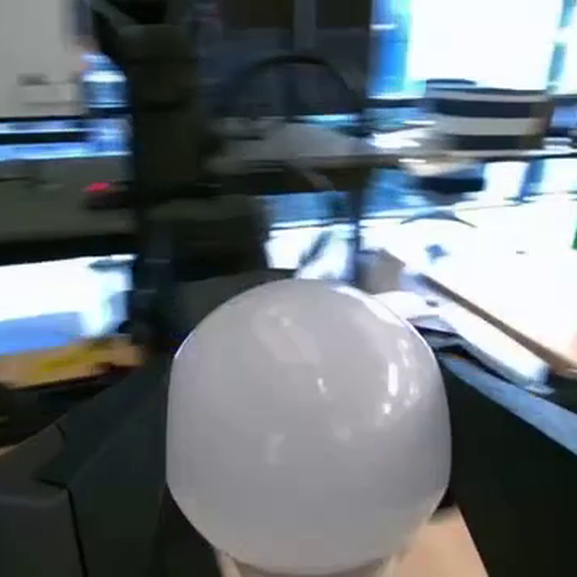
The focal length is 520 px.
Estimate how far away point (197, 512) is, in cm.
8.9
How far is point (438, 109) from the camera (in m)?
2.034
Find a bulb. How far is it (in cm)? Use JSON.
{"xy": [308, 457], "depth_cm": 8.3}
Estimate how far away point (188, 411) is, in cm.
9.2
